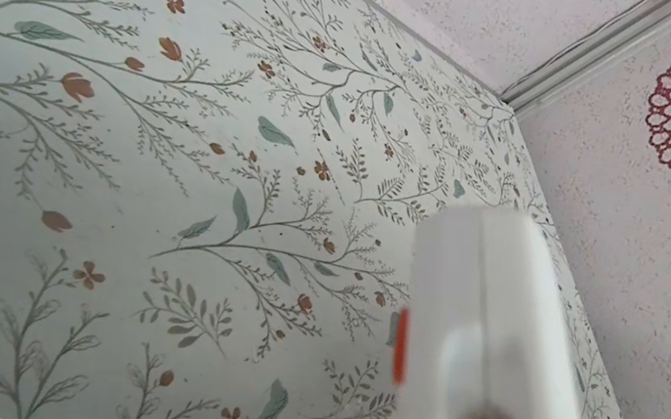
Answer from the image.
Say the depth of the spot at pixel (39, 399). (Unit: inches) 10.4 inches
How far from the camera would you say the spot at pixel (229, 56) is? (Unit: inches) 17.2 inches
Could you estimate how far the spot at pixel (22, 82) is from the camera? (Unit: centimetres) 31.8 centimetres
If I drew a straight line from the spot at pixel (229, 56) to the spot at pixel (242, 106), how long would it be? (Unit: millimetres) 39 millimetres
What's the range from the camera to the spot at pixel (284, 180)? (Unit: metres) 0.422 metres
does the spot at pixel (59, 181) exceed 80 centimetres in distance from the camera nope
